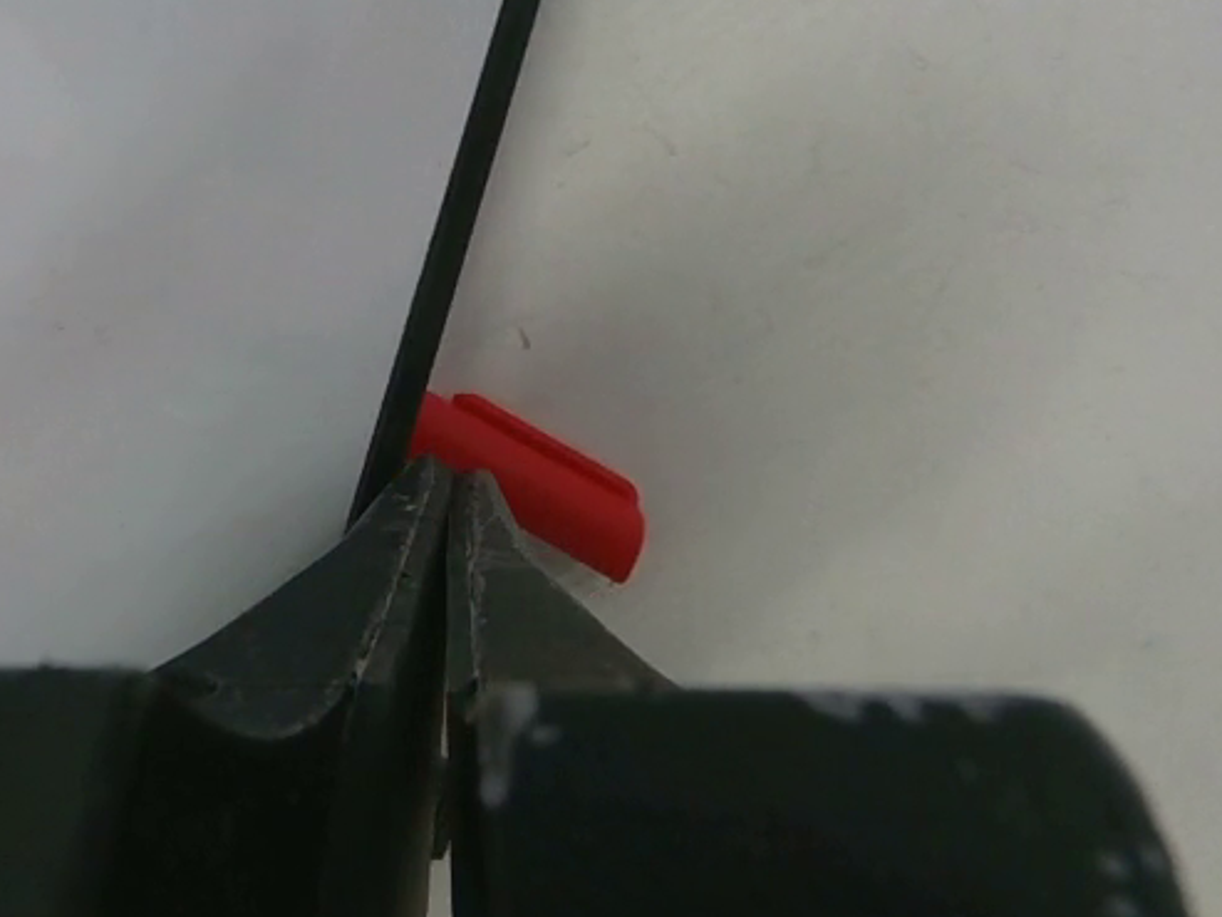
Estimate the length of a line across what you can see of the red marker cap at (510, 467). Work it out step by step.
True span ≈ 3.8 cm
Endpoints: (420, 416), (640, 541)
Apparent span = sqrt((640 - 420)^2 + (541 - 416)^2) = 253 px
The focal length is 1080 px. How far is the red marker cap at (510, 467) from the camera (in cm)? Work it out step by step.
Distance = focal length * true span / apparent span = 1080 * 3.8 / 253 = 16.2 cm
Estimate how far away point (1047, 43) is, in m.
0.176
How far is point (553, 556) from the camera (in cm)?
16.9
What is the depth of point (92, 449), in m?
0.159
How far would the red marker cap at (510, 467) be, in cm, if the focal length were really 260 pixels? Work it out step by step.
Distance = focal length * true span / apparent span = 260 * 3.8 / 253 = 3.9 cm
